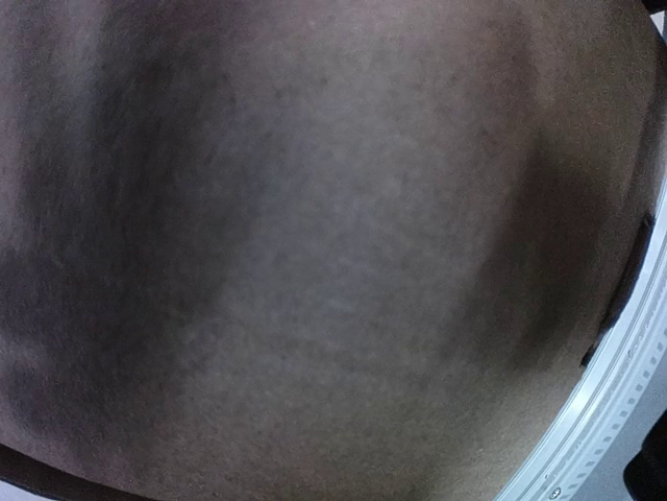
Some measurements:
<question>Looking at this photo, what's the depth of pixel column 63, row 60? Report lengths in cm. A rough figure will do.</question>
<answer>Estimated at 7 cm.</answer>
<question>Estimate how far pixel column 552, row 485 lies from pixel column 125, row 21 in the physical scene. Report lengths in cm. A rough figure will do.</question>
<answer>That's roughly 32 cm.</answer>
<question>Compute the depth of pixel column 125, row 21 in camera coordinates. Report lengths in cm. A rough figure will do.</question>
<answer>Estimated at 7 cm.</answer>
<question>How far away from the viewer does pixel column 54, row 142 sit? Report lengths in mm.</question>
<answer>72 mm.</answer>
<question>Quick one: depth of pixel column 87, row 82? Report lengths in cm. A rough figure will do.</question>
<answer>Roughly 7 cm from the viewpoint.</answer>
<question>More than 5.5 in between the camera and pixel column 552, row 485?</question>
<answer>Yes.</answer>
